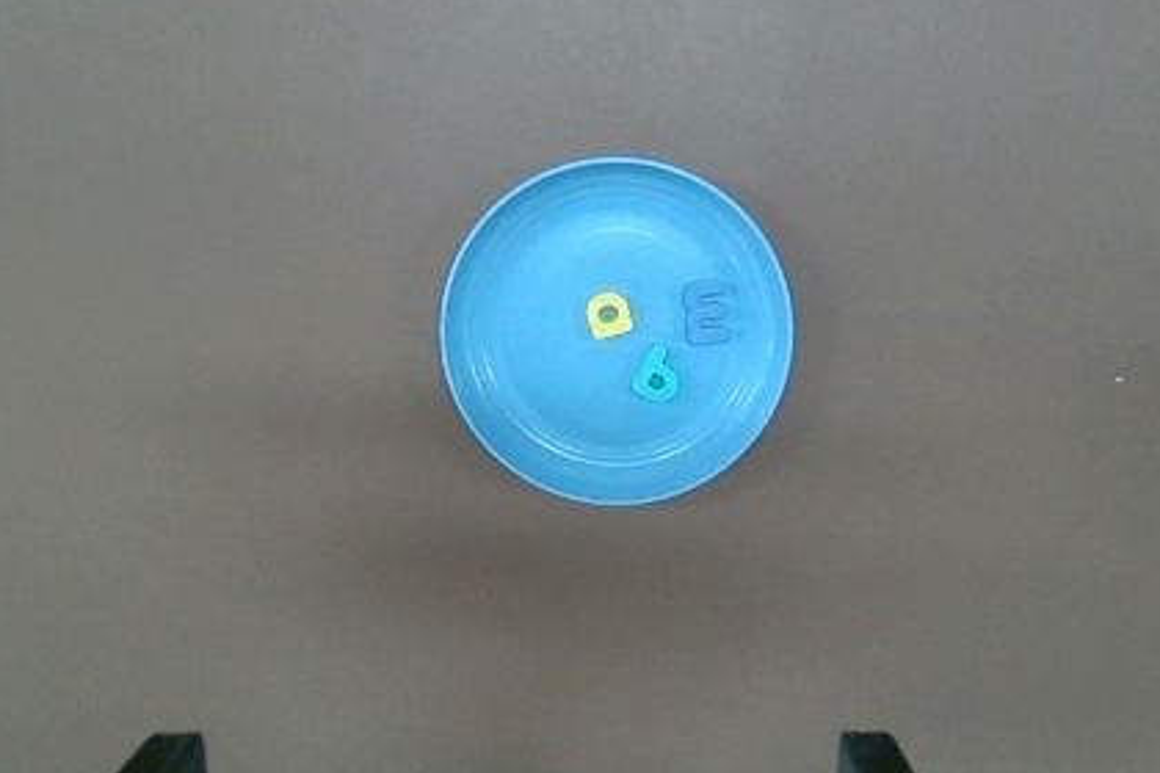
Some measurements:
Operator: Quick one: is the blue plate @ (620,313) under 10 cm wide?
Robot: No.
